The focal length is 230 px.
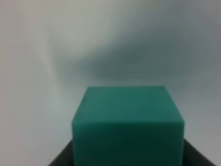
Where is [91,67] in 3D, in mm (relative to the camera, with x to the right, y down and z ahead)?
(-14, -12, 175)

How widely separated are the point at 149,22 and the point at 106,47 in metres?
0.035

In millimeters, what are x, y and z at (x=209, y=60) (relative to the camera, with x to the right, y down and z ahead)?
(71, -16, 169)

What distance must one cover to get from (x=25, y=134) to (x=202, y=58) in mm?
147

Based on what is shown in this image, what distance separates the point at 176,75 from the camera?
17.2 cm

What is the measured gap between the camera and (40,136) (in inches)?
7.44

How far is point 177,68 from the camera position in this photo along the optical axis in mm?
171

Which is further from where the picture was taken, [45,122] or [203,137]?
[45,122]

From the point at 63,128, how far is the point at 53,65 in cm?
5.1

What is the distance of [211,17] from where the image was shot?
0.162 m

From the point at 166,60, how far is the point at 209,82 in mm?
36

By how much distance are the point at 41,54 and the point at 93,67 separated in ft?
0.127

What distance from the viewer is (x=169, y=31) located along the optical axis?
0.166 m

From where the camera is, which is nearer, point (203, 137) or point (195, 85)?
point (203, 137)

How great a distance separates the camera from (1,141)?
19.1cm

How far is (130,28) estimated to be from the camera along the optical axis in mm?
167

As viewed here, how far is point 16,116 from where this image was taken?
0.608ft

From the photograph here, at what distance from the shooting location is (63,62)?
173 mm

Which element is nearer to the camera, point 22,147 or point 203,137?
point 203,137

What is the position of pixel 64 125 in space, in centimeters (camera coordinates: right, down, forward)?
(-3.6, 3.3, 18.6)

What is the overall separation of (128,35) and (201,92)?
0.226ft
